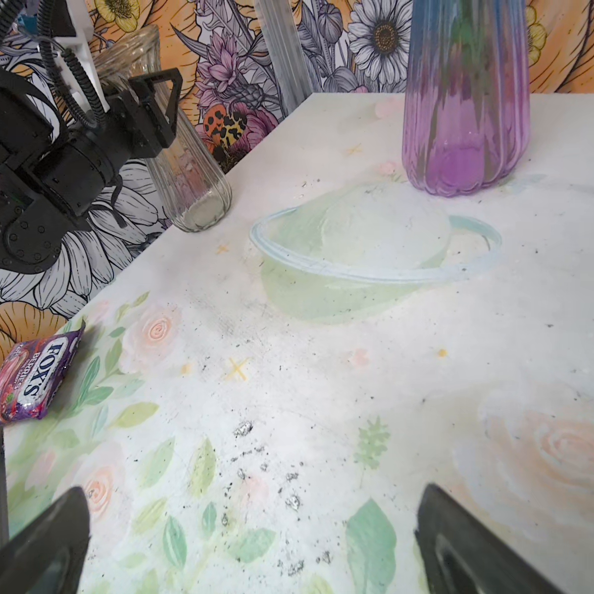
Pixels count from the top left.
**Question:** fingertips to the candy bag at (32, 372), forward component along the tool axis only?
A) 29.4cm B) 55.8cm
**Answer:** A)

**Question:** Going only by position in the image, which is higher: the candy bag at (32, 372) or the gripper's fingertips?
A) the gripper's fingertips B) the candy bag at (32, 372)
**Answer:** B)

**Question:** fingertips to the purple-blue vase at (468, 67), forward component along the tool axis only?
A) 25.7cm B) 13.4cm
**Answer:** A)

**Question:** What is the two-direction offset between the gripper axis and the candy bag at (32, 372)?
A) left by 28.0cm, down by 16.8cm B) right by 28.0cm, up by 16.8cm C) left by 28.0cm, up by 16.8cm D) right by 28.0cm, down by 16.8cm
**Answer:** A)

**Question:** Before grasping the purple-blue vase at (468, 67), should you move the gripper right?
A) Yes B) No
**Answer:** A)

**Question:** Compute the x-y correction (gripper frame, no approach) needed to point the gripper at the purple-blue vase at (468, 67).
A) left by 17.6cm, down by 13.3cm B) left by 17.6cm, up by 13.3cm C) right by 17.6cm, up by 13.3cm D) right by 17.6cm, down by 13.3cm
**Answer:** C)

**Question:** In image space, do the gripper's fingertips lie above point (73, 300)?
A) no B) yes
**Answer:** A)

